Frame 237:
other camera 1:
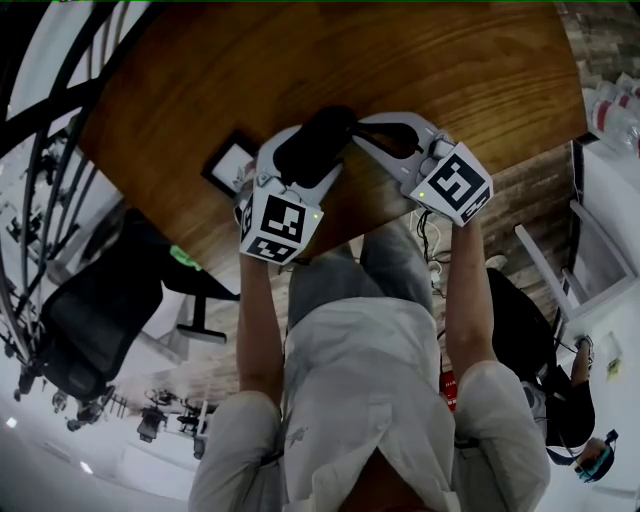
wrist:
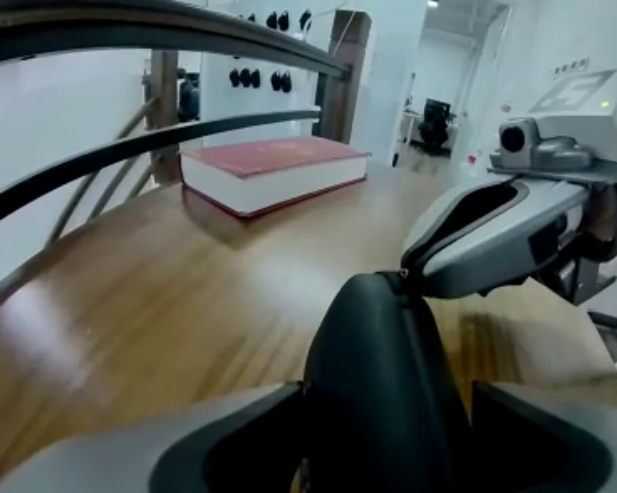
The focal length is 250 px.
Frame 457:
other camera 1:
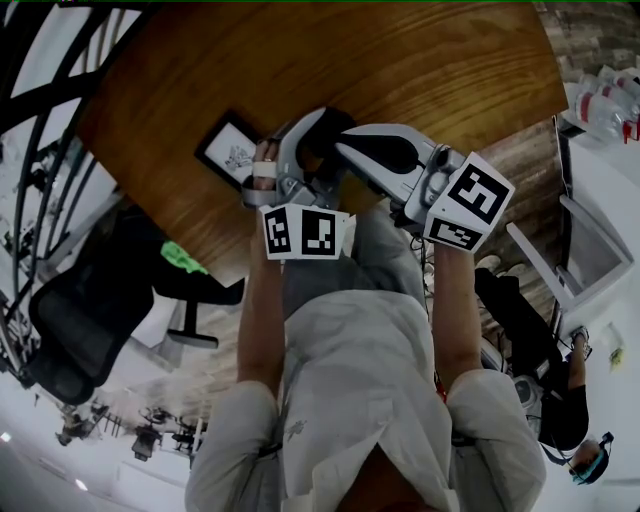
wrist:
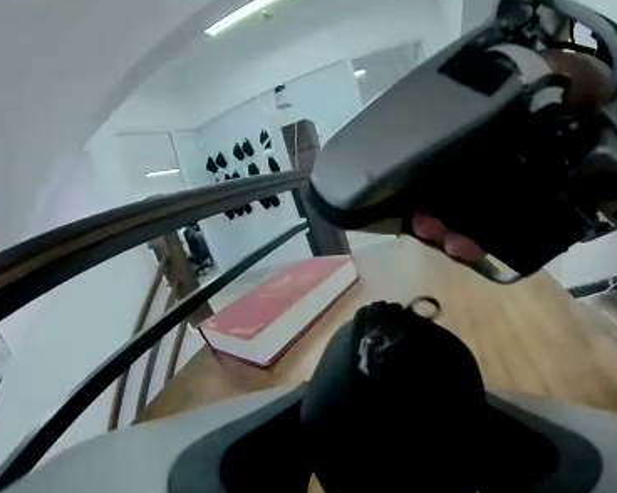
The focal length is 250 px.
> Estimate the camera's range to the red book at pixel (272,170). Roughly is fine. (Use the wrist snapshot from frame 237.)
roughly 31 cm
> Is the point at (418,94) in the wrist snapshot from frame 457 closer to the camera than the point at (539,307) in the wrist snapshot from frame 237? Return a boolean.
true
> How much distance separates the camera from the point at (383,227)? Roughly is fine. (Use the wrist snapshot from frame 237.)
roughly 31 cm
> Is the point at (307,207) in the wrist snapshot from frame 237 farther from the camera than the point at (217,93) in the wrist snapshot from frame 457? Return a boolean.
false
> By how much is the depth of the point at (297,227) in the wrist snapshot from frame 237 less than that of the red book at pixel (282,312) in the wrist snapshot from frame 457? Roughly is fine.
7 cm
